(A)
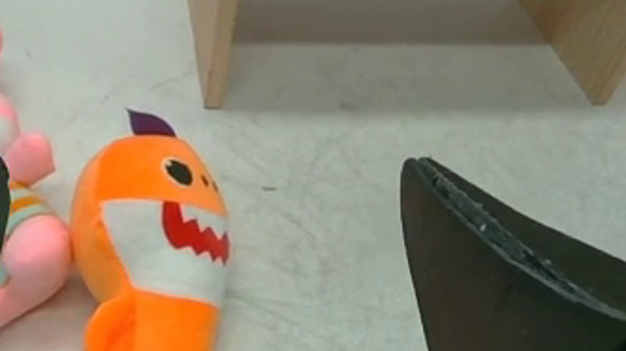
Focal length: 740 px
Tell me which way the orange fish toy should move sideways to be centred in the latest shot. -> right
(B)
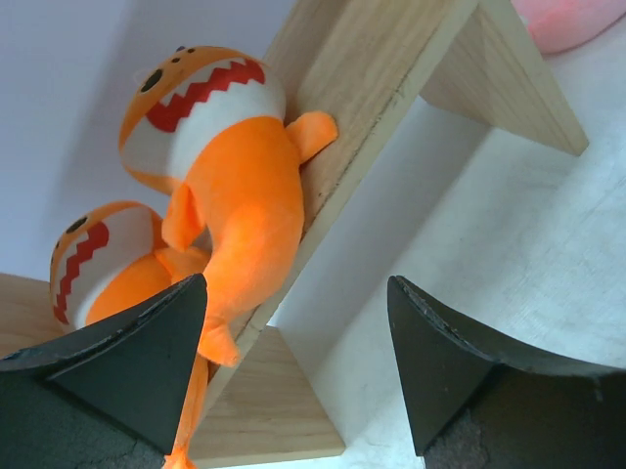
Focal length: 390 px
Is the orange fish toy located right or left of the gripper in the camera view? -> left
